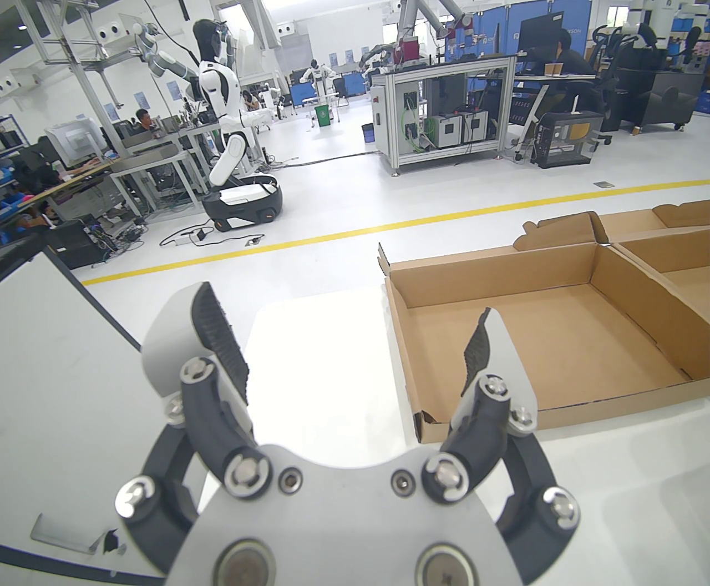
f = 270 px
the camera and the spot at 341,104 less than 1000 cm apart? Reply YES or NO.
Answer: YES
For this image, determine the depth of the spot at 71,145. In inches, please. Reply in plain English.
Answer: The camera sees the spot at 71,145 at a depth of 105.6 in.
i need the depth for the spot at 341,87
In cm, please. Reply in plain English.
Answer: Relative to the camera, the spot at 341,87 sits at a depth of 574.3 cm.
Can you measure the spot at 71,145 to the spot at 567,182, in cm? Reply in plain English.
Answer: The segment joining the spot at 71,145 and the spot at 567,182 has a length of 502.1 cm.
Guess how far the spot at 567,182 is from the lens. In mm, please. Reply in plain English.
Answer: The spot at 567,182 lies at roughly 2131 mm from the camera.
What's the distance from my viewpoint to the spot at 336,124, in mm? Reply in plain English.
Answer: The spot at 336,124 lies at roughly 5175 mm from the camera.
